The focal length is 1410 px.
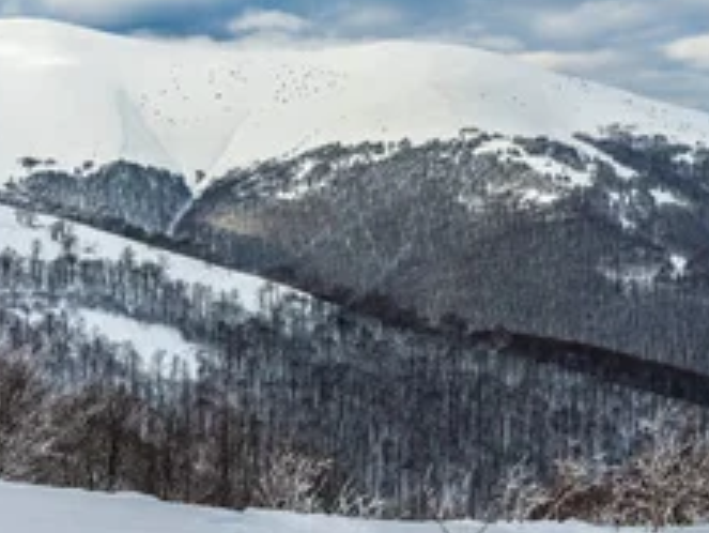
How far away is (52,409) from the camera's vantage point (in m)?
56.6

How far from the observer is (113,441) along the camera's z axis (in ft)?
233

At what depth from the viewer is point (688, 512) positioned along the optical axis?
33.6 meters

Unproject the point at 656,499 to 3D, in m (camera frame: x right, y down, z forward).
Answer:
(6.79, 5.27, 31.32)

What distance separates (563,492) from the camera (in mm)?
32640

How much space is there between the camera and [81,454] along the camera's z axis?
64.4 m

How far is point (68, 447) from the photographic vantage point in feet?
204

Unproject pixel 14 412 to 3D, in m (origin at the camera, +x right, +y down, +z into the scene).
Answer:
(-11.37, 4.92, 49.99)

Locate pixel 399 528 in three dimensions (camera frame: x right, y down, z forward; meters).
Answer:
(0.56, 3.17, 17.27)

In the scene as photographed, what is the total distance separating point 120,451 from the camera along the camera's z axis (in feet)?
246

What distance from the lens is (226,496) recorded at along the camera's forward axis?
6874 cm

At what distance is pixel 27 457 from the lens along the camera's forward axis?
45422 mm
